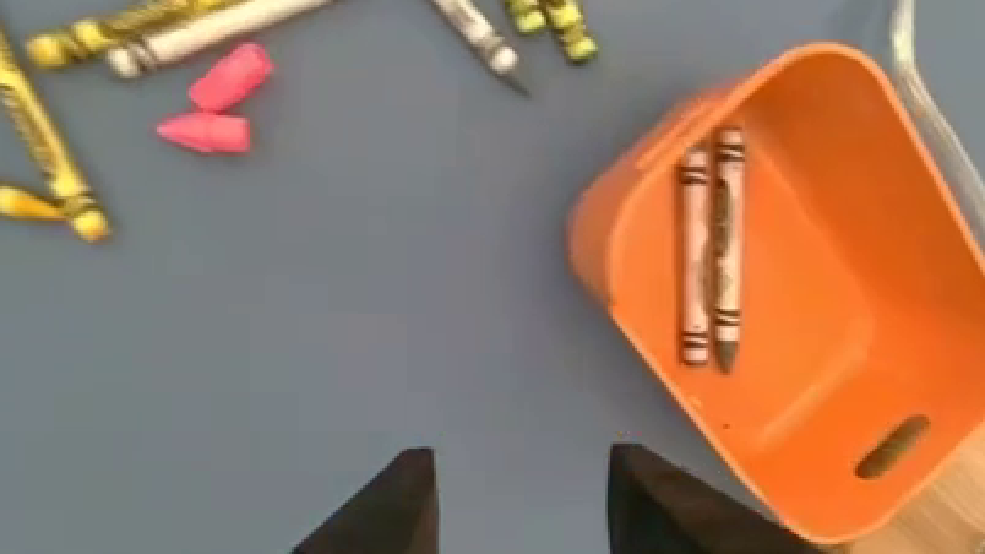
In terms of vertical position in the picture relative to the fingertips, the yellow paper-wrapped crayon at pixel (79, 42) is further up.
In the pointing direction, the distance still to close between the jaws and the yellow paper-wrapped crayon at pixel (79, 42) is 14.7 centimetres.
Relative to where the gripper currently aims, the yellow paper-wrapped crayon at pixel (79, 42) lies 11.5 centimetres left and 6.2 centimetres up.
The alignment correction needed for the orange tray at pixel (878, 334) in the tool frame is 16.1 centimetres right and 4.5 centimetres down.
